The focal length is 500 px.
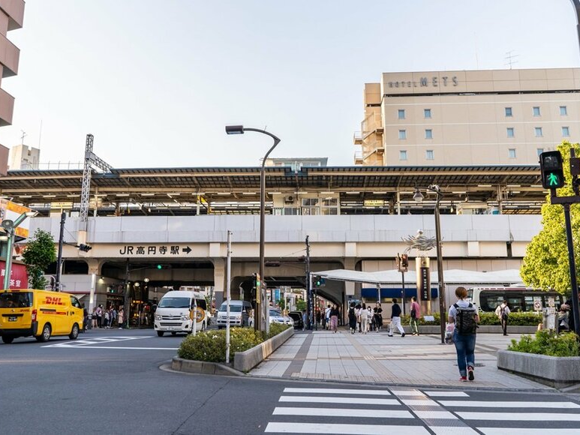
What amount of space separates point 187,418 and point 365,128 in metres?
65.2

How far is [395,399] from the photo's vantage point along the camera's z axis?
26.0ft

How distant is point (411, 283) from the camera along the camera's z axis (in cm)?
3545

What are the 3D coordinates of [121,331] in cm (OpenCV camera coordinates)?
(-1122, 759, 3384)

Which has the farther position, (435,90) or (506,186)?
(435,90)

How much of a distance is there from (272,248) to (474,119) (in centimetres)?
3424

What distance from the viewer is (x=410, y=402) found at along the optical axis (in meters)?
7.66

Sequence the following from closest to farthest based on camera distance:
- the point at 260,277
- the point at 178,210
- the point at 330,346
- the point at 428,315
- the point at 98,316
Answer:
1. the point at 260,277
2. the point at 330,346
3. the point at 428,315
4. the point at 98,316
5. the point at 178,210

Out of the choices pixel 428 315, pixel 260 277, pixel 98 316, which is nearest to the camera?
pixel 260 277

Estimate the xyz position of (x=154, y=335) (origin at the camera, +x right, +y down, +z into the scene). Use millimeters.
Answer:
(-7120, 6201, 26533)

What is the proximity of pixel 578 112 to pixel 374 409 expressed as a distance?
216ft

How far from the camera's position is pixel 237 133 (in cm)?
1693

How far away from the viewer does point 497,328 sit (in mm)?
26930

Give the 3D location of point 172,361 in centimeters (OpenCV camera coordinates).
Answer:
(-285, 347, 1221)

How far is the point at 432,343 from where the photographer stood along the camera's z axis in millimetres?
20555

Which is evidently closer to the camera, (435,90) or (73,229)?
(73,229)

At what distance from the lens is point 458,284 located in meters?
35.1

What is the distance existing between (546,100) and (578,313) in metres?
59.9

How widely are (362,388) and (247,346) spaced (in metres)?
3.87

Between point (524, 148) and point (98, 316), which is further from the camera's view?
point (524, 148)

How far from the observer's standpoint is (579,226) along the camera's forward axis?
79.7 ft

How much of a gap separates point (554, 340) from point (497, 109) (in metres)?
57.6

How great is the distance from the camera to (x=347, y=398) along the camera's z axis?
7.93 m
